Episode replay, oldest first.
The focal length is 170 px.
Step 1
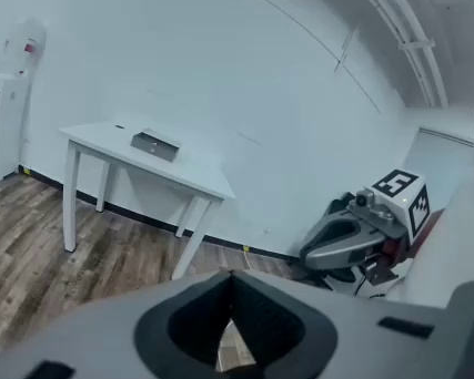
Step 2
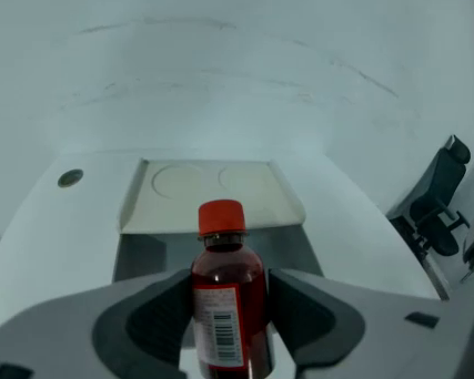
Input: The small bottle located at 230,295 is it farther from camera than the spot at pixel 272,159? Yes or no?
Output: No
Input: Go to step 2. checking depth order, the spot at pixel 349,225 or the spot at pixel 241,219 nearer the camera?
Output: The spot at pixel 241,219
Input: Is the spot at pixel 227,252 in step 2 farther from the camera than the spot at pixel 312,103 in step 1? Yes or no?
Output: No
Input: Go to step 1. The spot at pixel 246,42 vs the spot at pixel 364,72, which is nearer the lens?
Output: The spot at pixel 246,42
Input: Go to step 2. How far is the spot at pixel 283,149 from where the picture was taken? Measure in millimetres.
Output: 482 millimeters
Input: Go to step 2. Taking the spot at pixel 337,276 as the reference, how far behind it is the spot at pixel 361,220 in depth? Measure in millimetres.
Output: 107 millimeters
